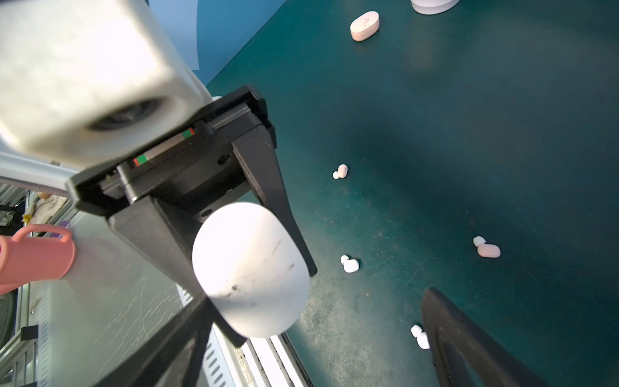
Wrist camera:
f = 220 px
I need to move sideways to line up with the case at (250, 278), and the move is 2.3 cm left.
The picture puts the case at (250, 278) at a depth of 8.7 cm.
